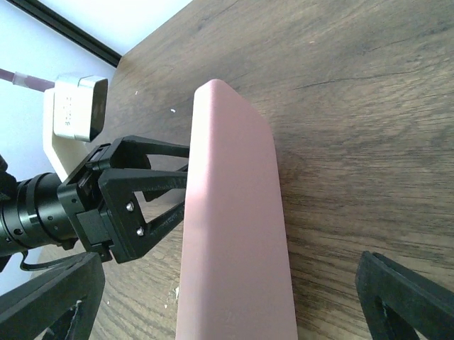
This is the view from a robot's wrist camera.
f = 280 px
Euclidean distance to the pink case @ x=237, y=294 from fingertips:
0.02 meters
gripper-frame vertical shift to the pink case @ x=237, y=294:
down: 0.02 meters
